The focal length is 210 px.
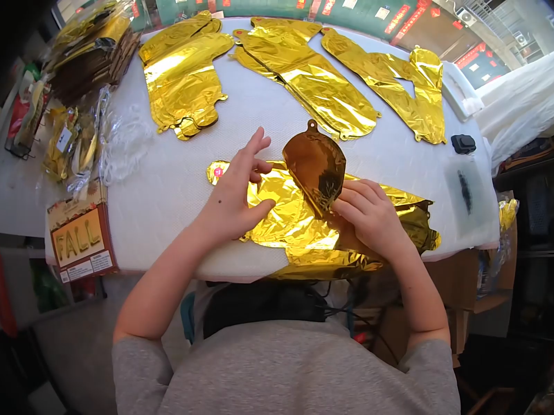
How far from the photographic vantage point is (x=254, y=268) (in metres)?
0.314

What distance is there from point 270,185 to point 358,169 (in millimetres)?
160

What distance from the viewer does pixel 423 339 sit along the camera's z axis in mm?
267

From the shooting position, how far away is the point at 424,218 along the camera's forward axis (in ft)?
1.144

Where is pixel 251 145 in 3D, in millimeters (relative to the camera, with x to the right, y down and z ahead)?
(-35, -80, 268)

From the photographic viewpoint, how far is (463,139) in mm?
378

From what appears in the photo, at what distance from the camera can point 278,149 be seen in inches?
13.37

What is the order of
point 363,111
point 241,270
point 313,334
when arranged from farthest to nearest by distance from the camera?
point 363,111 > point 241,270 > point 313,334

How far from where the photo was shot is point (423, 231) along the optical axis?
347 mm

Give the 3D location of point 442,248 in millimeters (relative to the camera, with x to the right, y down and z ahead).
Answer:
(352, 85, 349)

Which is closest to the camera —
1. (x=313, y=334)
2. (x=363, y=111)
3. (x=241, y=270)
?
(x=313, y=334)

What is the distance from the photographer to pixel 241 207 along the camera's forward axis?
10.60 inches

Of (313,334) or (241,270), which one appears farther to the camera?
(241,270)

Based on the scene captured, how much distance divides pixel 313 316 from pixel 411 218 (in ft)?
0.899

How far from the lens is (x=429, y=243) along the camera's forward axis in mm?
345

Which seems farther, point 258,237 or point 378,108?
point 378,108

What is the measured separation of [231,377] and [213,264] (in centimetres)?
17.1

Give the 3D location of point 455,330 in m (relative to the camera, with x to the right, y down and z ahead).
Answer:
(0.698, 0.487, 0.516)

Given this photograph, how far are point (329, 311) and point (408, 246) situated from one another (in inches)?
9.85

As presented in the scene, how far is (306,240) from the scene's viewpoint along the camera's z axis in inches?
12.60

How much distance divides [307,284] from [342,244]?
17.5cm

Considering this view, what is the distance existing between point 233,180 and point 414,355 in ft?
1.324

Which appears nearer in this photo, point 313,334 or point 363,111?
point 313,334
